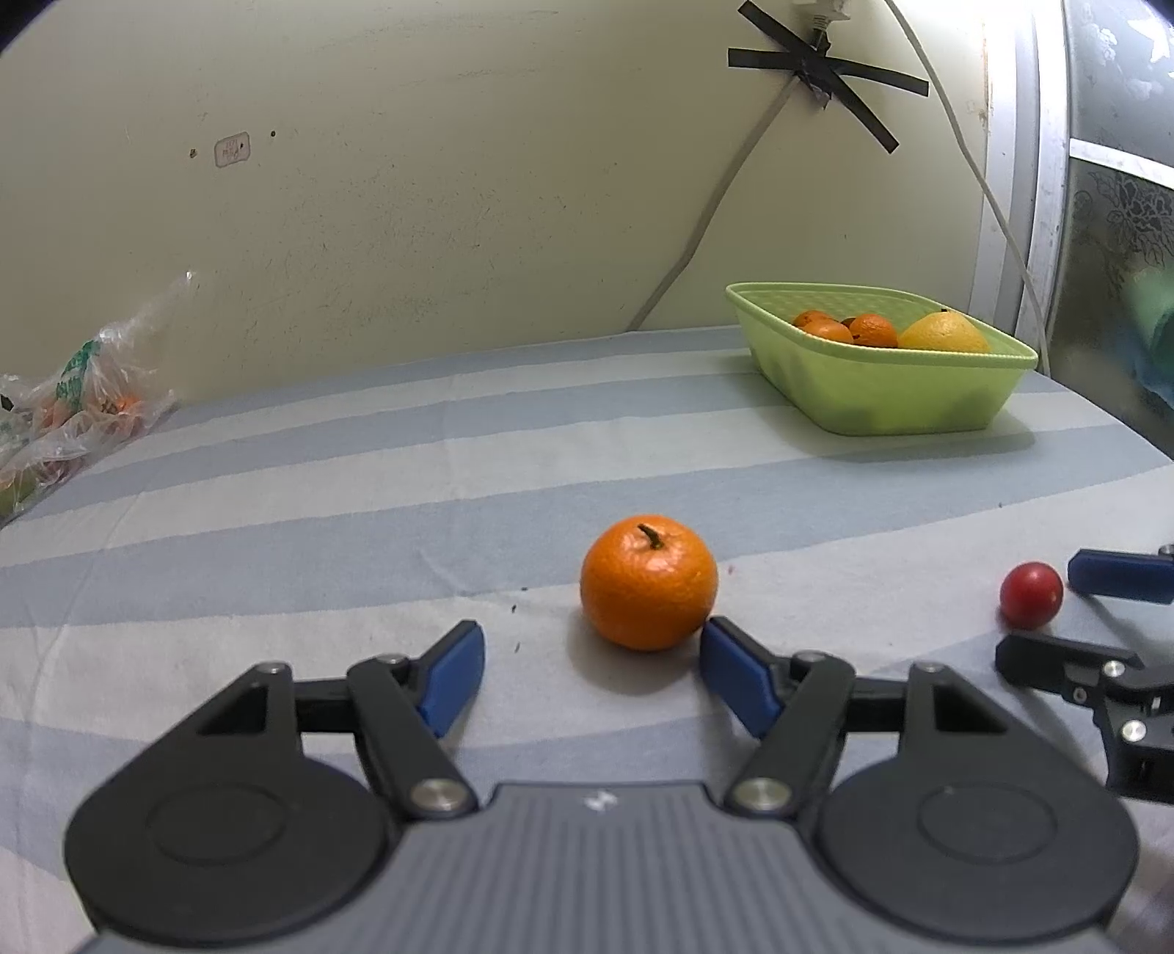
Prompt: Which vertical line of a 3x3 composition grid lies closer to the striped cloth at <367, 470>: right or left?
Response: left

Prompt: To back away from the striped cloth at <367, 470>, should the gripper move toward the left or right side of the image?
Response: right

